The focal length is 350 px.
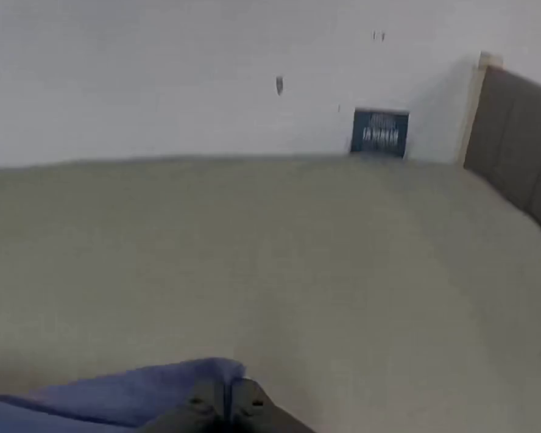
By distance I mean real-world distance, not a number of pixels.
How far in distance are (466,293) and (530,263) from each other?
18.1cm

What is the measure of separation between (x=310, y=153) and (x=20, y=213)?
777mm

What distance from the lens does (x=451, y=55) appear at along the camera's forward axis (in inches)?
34.39

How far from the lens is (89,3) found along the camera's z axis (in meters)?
0.708

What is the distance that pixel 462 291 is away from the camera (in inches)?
19.85

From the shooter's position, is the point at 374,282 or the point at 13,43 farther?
the point at 13,43

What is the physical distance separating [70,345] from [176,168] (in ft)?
1.851

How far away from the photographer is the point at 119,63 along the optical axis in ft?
2.658

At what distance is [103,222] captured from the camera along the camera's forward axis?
638mm

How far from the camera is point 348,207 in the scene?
71.6 centimetres

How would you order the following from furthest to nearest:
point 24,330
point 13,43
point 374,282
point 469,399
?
point 13,43 > point 374,282 > point 24,330 > point 469,399

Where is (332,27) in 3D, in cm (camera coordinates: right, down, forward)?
(17.2, -49.5, 82.3)

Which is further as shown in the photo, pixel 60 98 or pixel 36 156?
pixel 36 156

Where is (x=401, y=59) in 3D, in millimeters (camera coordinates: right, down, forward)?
(376, -441, 879)

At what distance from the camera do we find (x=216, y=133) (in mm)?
952

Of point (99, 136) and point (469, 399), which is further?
point (99, 136)

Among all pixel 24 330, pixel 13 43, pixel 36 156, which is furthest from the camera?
pixel 36 156

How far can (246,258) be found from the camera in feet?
1.863

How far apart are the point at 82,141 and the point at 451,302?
1004mm

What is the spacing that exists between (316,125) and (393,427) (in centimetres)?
80.8

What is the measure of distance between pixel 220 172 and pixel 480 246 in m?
0.609

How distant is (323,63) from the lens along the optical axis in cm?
87.4

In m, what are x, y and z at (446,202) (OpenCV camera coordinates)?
(0.409, -0.035, 0.741)
